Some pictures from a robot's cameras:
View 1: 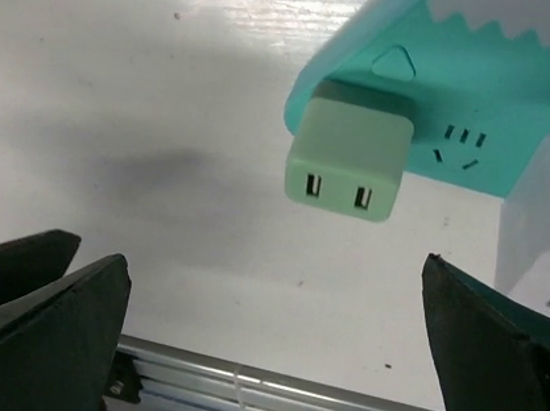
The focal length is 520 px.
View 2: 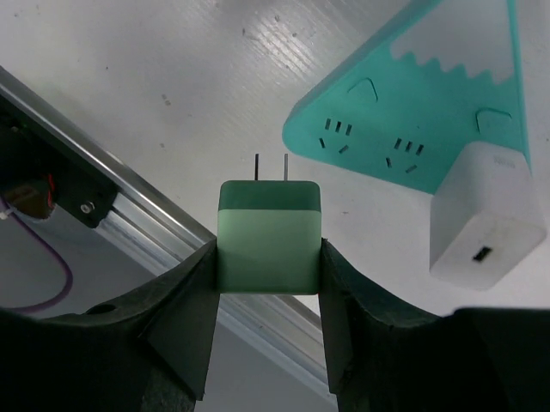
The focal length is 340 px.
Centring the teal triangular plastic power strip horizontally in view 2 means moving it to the left.
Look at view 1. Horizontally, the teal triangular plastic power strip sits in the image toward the right.
